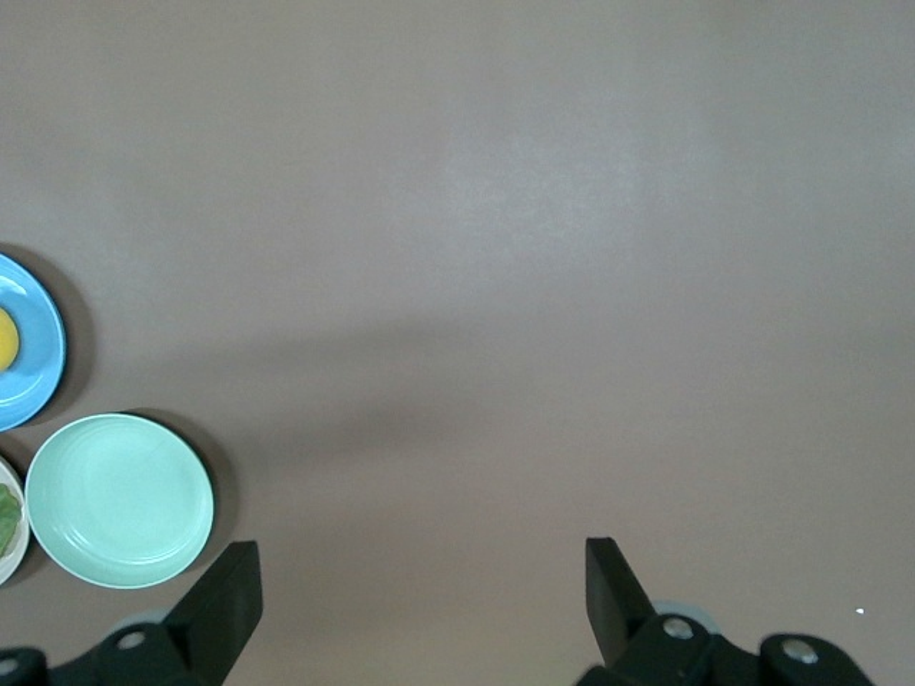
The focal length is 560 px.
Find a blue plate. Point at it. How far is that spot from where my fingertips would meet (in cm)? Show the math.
Where the fingertips would meet: pixel (424, 546), depth ≈ 16.4 cm
Blue plate: pixel (32, 375), depth ≈ 57.2 cm
Ahead = object depth - fingertip depth = 57.2 - 16.4 = 40.8 cm
Right of the fingertips ≈ -43.7 cm
Down from the fingertips ≈ -2.8 cm
Total distance = √(ahead² + right² + down²) = √(40.8² + (-43.7)² + (-2.8)²) = 59.9 cm
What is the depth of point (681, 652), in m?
0.10
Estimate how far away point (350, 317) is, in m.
0.58
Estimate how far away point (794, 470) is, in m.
0.61
